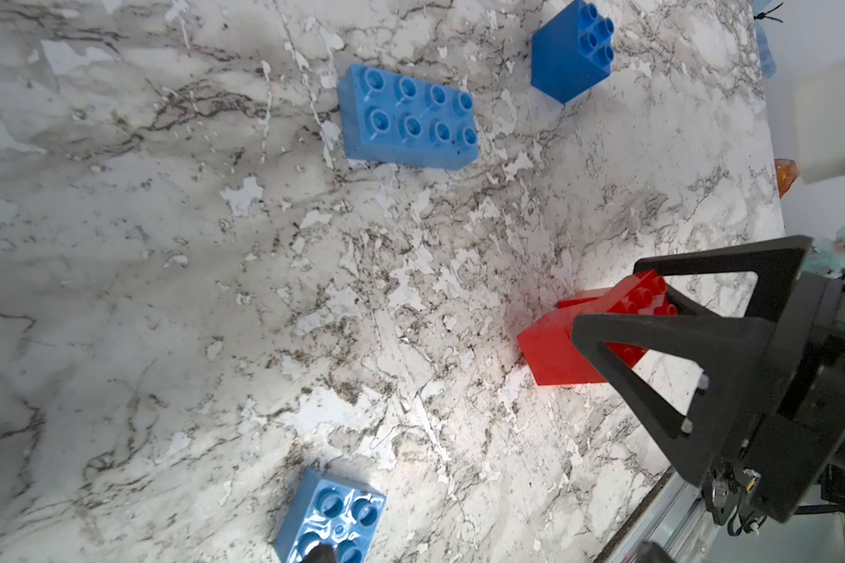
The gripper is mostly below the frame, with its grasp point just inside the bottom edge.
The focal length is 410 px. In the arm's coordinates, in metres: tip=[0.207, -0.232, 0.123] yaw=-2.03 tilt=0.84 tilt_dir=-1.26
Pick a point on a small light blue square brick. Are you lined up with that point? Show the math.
Small light blue square brick: at (334, 514)
Where the gripper would land if lowered vertically: (334, 473)
Error right in the picture: about -0.001 m
Error up in the picture: about -0.014 m
Picture right, in the arm's axes = (cos(yaw), sin(yaw)) = (cos(-2.03), sin(-2.03)) = (-0.443, -0.896)
Picture up, in the arm's axes = (-sin(yaw), cos(yaw)) = (0.896, -0.443)
Move = error right * picture right + error up * picture up = -0.001 * (-0.443, -0.896) + (-0.014) * (0.896, -0.443) = (-0.012, 0.007) m
Target = tip + move = (0.207, -0.232) + (-0.012, 0.007) = (0.195, -0.225) m
Distance to move = sqrt((-0.012)^2 + 0.007^2) = 0.014 m
Lined up (within 0.02 m)? 0.014 < 0.02, so yes
